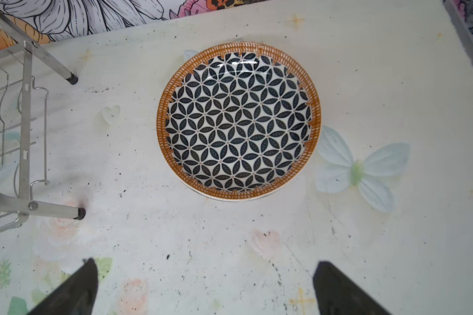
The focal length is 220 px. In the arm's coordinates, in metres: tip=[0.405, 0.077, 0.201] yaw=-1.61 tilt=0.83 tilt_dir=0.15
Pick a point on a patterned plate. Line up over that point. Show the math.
Patterned plate: pixel (239, 123)
Where the gripper would land: (235, 247)
Offset right in the picture: about 0.013 m
Offset up in the picture: about 0.147 m
Picture right, in the arm's axes = (cos(yaw), sin(yaw)) = (cos(-1.61), sin(-1.61)) = (-0.039, -0.999)
Picture up, in the arm's axes = (-sin(yaw), cos(yaw)) = (0.999, -0.039)
Move = offset right * picture right + offset up * picture up = 0.013 * (-0.039, -0.999) + 0.147 * (0.999, -0.039) = (0.146, -0.019) m
New position = tip + move = (0.405, 0.077) + (0.146, -0.019) = (0.551, 0.058) m
Length of the move = sqrt(0.146^2 + (-0.019)^2) = 0.147 m
Already lined up (within 0.02 m)? 0.147 >= 0.02, so no
